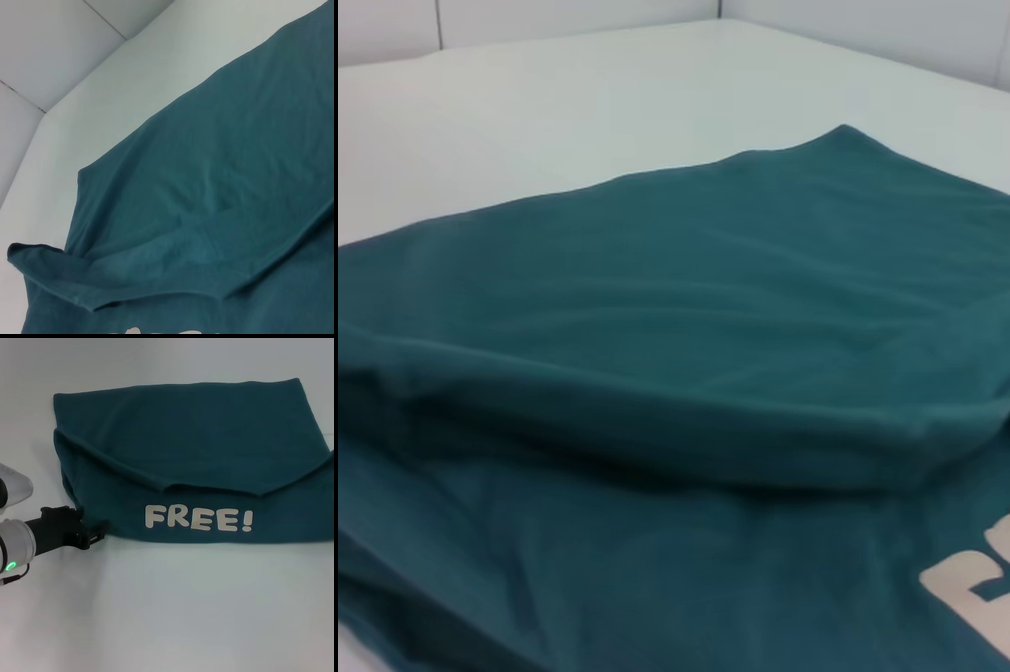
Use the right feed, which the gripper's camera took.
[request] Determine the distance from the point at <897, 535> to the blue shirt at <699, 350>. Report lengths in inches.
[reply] 5.4
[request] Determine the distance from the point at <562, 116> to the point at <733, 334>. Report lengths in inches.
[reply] 14.6
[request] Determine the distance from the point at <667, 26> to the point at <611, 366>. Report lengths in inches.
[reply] 30.4
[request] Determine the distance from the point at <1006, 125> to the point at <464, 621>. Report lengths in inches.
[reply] 26.1
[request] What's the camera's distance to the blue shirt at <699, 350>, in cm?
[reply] 39.8
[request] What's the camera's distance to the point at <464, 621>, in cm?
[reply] 25.5
